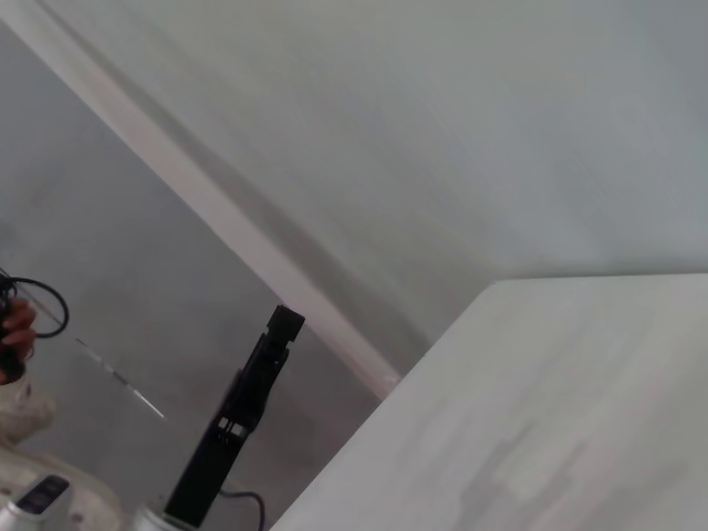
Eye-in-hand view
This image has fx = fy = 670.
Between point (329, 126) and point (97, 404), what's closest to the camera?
point (329, 126)
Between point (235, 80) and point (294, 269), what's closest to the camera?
point (235, 80)
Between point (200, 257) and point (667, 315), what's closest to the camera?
point (667, 315)
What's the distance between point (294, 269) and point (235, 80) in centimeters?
66
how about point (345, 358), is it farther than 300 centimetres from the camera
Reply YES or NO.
NO.
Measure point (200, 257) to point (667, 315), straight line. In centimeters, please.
121
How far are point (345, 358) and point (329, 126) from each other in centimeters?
86
